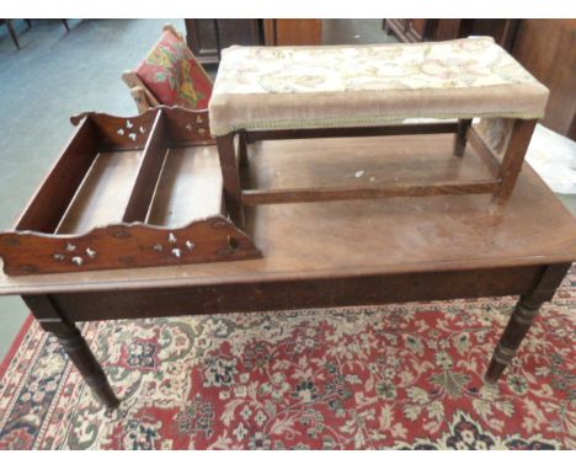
(1) Next: the floral embroidered stool top at (369,84) or the turned table leg at (523,319), which is closer to the camera?
Solution: The floral embroidered stool top
(2) Compute the depth of the dark wooden cabinet in background at (220,36) in camera coordinates. I need it in feet.
Solution: About 12.6 feet
(3) Is the width of the turned table leg at (523,319) above 0.33 feet?
Solution: No
(4) Can you tell how far the table apron at (297,295) is from the camera? I need it in feet.
Solution: About 4.7 feet
(5) How long is the table apron at (297,295), measured along its longest visible side? I need it in feet.
Solution: About 3.9 feet
(6) Sanity check: how long is the floral embroidered stool top at (369,84) really? I need it in feet.
Solution: About 2.5 feet
